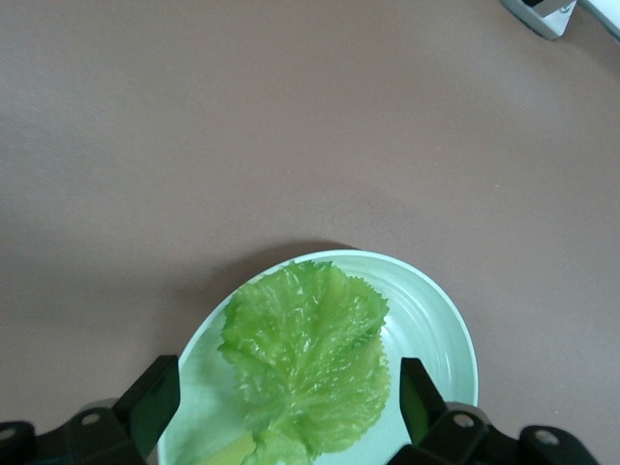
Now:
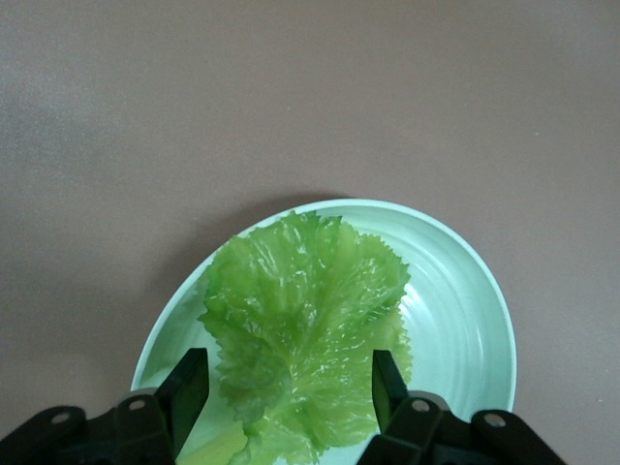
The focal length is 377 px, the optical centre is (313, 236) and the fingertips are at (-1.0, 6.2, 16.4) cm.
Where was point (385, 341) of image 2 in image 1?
[367, 364]
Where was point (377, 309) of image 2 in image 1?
[361, 336]
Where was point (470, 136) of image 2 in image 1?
[443, 193]
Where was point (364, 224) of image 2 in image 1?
[350, 266]
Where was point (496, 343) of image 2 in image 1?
[461, 365]
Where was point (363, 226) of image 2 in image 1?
[350, 268]
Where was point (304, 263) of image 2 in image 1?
[301, 302]
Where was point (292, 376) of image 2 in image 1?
[291, 393]
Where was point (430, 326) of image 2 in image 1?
[407, 350]
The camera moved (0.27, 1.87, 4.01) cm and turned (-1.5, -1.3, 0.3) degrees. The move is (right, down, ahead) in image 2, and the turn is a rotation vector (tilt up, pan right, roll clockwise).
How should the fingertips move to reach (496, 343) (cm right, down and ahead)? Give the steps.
Same point in image 1: (461, 365)
Lens distortion: small
Without the rotation = (461, 365) rotated by (1.5, 1.3, -0.3) degrees = (470, 354)
Parallax in x = 470 − 496 = -26 px
Pixels from centre = 470 − 313 = 157 px
Depth = (focal length × move right − pixels from centre × move ahead) / parallax = (377 × 0.27 − 157 × 4.01) / (-26) = (101.79 − 629.57) / (-26) = -527.78 / (-26) = 20.3 cm
Right of the camera ≈ 10.0 cm
Down from the camera ≈ 5.8 cm
From the fingertips = (right, down, depth) − fingertips = (10.0, 5.8, 20.3) − (-1.0, 6.2, 16.4) = (11.0, -0.4, 3.9) cm
Is that point where the fingertips would close? no
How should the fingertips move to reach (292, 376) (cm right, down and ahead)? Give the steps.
Same point in image 1: (291, 393)
Lens distortion: small, but the point shifts too little to triangulate reliably
Estimated depth ≈ 14.4 cm
Right of the camera = (x − centre x) × depth / focal length = (292 − 313) × 14.4 / 377 = -0.8 cm
Down from the camera = (y − centre y) × depth / focal length = (376 − 236) × 14.4 / 377 = 5.3 cm
From the fingertips = (right, down, depth) − fingertips = (-0.8, 5.3, 14.4) − (-1.0, 6.2, 16.4) = (0.2, -0.9, -2.0) cm
Is that point where the fingertips would close? maybe
